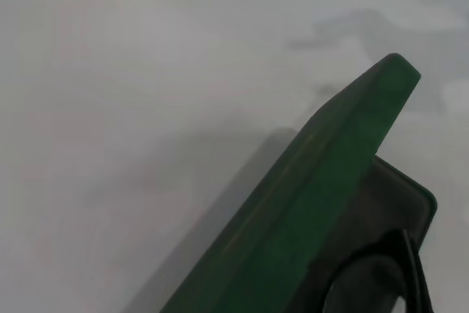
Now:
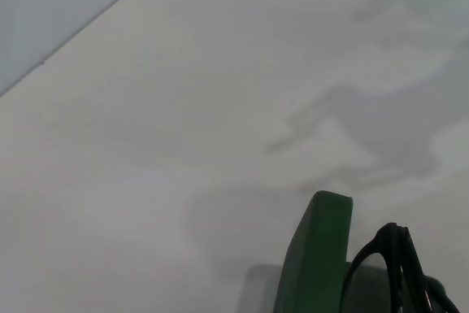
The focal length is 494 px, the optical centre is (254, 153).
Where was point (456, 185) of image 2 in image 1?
[467, 127]
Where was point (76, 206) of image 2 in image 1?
[106, 20]
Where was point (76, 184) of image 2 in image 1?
[110, 0]
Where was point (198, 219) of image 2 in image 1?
[223, 73]
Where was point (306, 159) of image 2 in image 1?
[338, 59]
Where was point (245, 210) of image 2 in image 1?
[270, 81]
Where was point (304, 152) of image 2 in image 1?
[337, 52]
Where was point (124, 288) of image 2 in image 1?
[138, 106]
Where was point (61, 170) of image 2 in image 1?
out of view
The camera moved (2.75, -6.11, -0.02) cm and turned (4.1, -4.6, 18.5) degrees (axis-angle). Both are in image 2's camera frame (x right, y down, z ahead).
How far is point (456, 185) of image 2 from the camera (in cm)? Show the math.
Same point in image 1: (467, 127)
Lens distortion: small
With the camera's turn undone = (467, 127) rotated by (-4.1, 4.6, -18.5) degrees = (499, 87)
Parallax in y = 87 - 185 = -98 px
Pixels from centre = 87 - 153 = -66 px
Depth = (focal length × move down - pixels from centre × move ahead) / parallax = (494 × (-6.11) - (-66) × (-0.02)) / (-98) = (-3018.34 - 1.32) / (-98) = -3019.66 / (-98) = 30.8 cm
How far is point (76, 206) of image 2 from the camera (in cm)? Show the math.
Same point in image 1: (106, 20)
Lens distortion: small
With the camera's turn undone = (106, 20) rotated by (-4.1, 4.6, -18.5) degrees = (122, 105)
Parallax in y = 105 - 206 = -101 px
Pixels from centre = 105 - 153 = -48 px
Depth = (focal length × move down - pixels from centre × move ahead) / parallax = (494 × (-6.11) - (-48) × (-0.02)) / (-101) = (-3018.34 - 0.96) / (-101) = -3019.3 / (-101) = 29.9 cm
